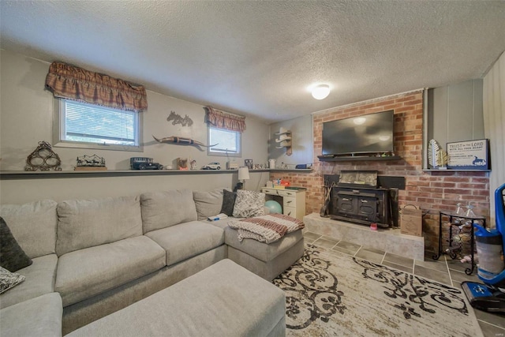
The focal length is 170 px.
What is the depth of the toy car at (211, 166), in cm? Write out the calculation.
Endpoints: (201, 167), (221, 167)
True size ≈ 37.1 cm
Size in the image = 221 − 201 = 20 px
Distance from the camera = focal length × true size / size in the image = 170 × 37.1 / 20 = 315.4 cm
